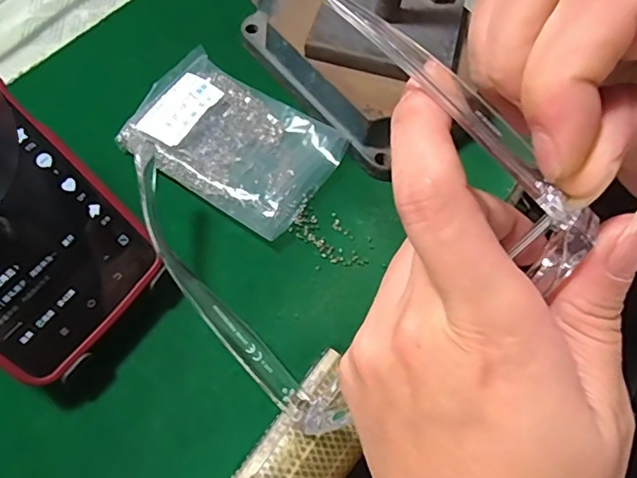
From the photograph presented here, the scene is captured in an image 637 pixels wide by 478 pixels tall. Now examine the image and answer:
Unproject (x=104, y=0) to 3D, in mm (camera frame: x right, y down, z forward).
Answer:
(-146, -162, 361)

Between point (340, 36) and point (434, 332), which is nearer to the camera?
point (434, 332)

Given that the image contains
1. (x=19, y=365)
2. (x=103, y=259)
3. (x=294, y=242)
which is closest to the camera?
(x=19, y=365)

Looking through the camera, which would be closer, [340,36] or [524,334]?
[524,334]

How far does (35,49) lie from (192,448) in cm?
26.5

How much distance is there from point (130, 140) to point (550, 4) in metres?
0.230

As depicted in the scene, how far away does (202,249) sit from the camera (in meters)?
0.275

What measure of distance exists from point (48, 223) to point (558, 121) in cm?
19.5

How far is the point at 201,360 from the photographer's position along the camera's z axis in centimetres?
24.9

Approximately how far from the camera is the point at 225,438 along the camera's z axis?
0.234m

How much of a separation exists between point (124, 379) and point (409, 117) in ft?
0.589

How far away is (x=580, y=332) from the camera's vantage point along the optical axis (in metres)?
0.139

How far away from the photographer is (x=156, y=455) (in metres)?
0.230

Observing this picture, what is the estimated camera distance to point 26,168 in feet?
0.708

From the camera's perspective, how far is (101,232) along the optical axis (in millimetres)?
234

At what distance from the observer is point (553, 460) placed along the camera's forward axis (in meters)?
0.129

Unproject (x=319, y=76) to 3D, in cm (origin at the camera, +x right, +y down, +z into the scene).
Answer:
(0.0, -9.1, 30.2)

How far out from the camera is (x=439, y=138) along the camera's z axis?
0.135 meters

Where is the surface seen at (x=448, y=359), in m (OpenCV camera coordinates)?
(0.033, 0.030, 0.136)

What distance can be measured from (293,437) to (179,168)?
0.151m

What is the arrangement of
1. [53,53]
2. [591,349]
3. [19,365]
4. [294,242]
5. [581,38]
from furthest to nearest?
[53,53]
[294,242]
[19,365]
[591,349]
[581,38]

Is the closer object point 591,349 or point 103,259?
point 591,349
